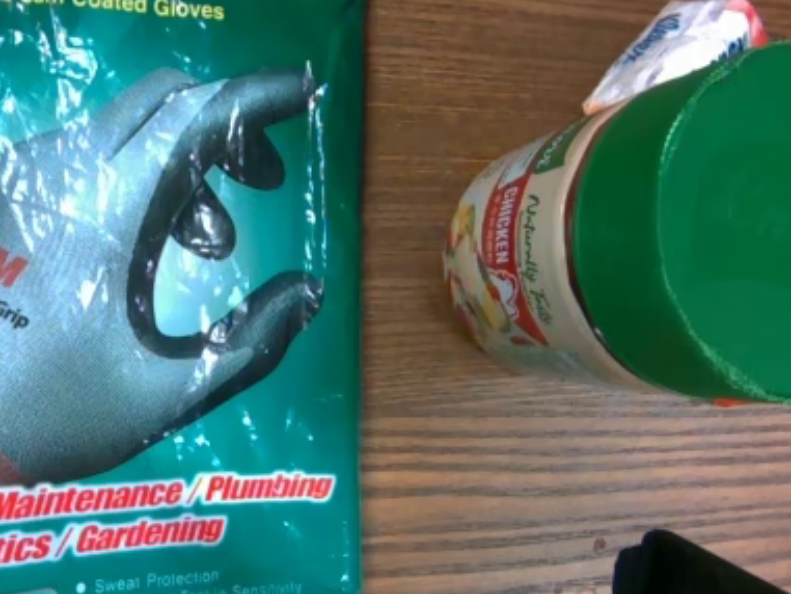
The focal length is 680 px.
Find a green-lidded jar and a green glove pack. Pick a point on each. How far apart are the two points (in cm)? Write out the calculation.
Green-lidded jar: pixel (696, 246), depth ≈ 11.6 cm
Green glove pack: pixel (77, 111), depth ≈ 15.5 cm
Difference in the image plane ≈ 12.6 cm
Depth difference = 15.5 − 11.6 = 3.9 cm
Distance = √(difference in the image plane² + depth difference²) = √(12.6² + 3.9²) = 13.2 cm
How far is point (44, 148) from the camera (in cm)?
15.4
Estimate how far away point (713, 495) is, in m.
0.217
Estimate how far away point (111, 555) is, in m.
0.156
